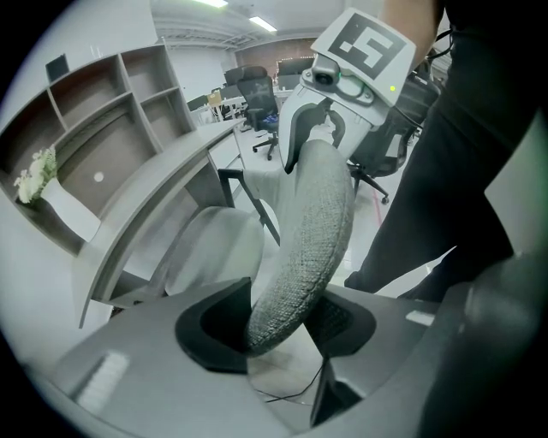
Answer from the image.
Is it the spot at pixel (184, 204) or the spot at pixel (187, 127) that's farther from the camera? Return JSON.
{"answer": "spot at pixel (184, 204)"}

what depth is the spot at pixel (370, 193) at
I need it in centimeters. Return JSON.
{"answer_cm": 107.2}

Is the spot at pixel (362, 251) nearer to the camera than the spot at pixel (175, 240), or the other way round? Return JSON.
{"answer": "spot at pixel (175, 240)"}

